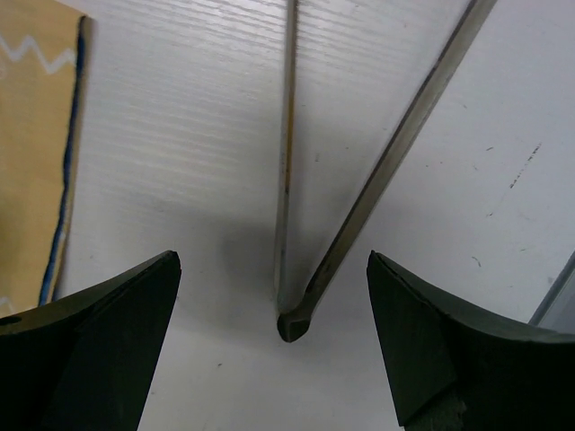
The spot at column 172, row 280 is farther from the camera than the spot at column 399, row 383 by three centimetres.
The spot at column 504, row 268 is farther from the camera than the spot at column 332, row 109 by four centimetres.
The spot at column 231, row 289 is farther from the camera than the spot at column 454, row 383 by thirteen centimetres.
The camera is separated from the spot at column 244, row 274 by twenty centimetres.
Straight-line distance, the spot at column 504, row 268 to the spot at column 172, row 280: nineteen centimetres.
